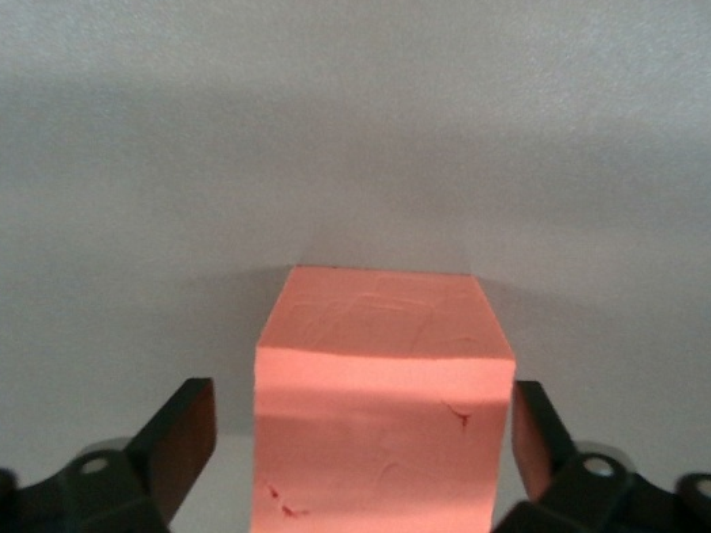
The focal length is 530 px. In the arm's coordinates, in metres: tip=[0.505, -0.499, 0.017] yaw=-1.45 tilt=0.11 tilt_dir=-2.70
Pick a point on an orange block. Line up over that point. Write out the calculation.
Orange block: at (384, 404)
Spot straight below the gripper: (363, 412)
Gap right in the image ≈ 0.006 m
Gap up in the image ≈ 0.025 m
Image right, in the arm's axes = (cos(yaw), sin(yaw)) = (cos(-1.45), sin(-1.45)) = (0.121, -0.993)
Image up, in the arm's axes = (-sin(yaw), cos(yaw)) = (0.993, 0.121)
Move = gap right × image right + gap up × image up = 0.006 × (0.121, -0.993) + 0.025 × (0.993, 0.121) = (0.026, -0.003) m
New position = tip + move = (0.505, -0.499) + (0.026, -0.003) = (0.531, -0.502) m
Distance to move = √(0.026² + (-0.003)²) = 0.026 m
Lined up before the move (within 0.02 m)? 0.026 ≥ 0.02, so no
